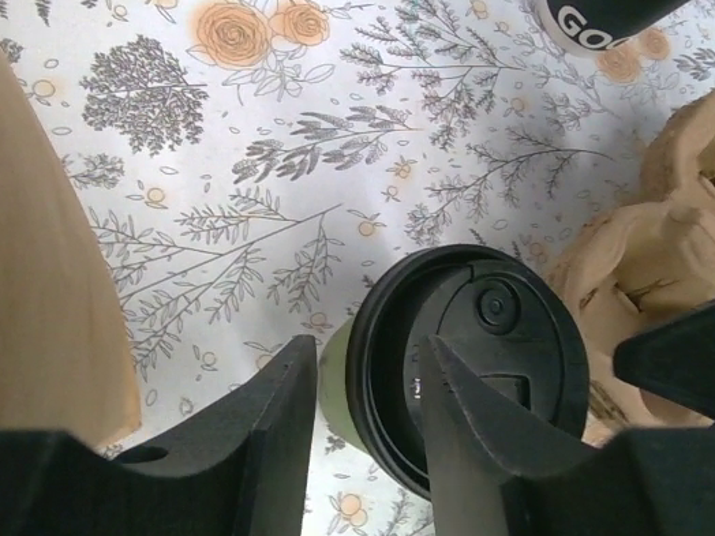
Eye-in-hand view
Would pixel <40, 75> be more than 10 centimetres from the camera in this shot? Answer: Yes
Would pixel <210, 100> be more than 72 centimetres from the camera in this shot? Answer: No
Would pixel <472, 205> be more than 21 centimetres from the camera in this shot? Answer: Yes
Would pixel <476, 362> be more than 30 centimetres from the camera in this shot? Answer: No
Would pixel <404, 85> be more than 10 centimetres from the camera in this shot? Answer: Yes
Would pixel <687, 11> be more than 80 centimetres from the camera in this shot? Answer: No
